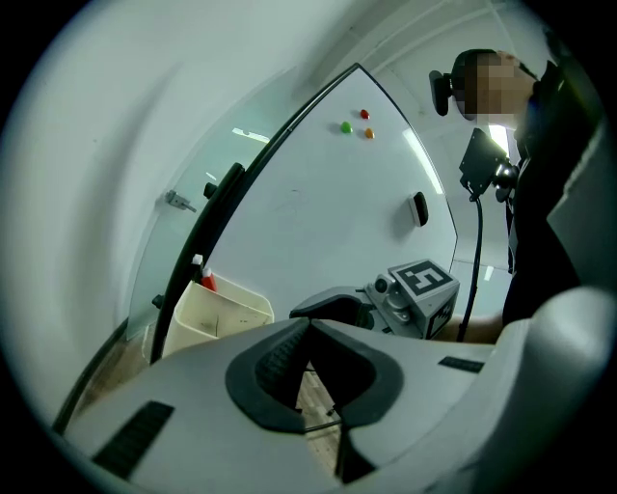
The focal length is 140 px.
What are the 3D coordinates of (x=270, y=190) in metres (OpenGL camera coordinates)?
(-0.060, 0.090, -0.223)

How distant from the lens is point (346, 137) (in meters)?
0.273

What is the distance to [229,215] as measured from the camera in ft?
0.659

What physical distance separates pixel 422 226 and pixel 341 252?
39.6 centimetres

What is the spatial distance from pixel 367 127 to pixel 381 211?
0.224 metres

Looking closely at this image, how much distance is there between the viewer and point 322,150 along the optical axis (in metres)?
0.253

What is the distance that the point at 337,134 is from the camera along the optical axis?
0.263 meters

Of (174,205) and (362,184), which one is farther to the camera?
(174,205)

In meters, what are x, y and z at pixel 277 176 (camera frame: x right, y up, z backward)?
(-0.050, 0.116, -0.225)

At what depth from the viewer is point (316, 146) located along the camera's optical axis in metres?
0.247

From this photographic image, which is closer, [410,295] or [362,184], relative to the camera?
[410,295]

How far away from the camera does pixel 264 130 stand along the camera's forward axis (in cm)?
96.9

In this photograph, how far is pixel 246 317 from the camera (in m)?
0.179

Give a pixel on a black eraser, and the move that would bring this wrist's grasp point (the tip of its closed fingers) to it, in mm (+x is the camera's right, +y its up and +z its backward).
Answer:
(418, 208), offset (340, 169, -273)

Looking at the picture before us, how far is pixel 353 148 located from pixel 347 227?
18.3 cm

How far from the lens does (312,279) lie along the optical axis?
0.276 meters

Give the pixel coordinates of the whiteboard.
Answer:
[318, 193]

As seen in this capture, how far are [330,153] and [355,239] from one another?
18.7 cm

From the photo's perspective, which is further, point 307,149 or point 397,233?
point 397,233
